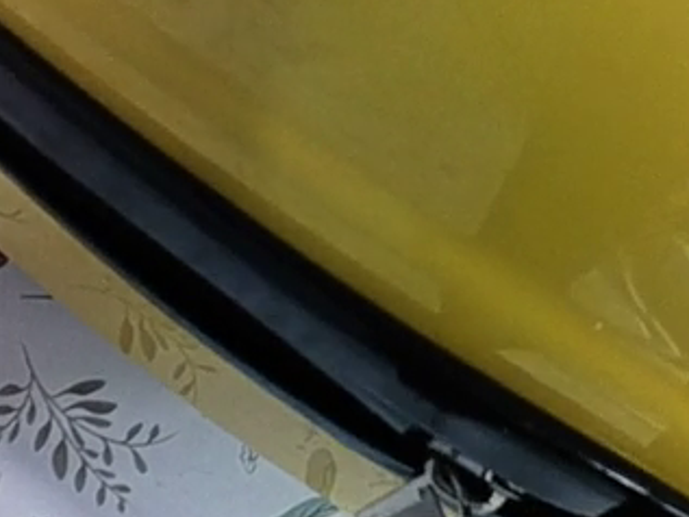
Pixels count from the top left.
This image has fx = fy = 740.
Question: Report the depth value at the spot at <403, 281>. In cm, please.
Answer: Approx. 7.8 centimetres.

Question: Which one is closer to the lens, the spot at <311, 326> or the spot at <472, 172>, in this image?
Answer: The spot at <472, 172>.

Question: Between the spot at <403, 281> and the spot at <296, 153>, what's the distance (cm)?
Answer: Approx. 1.7 centimetres.

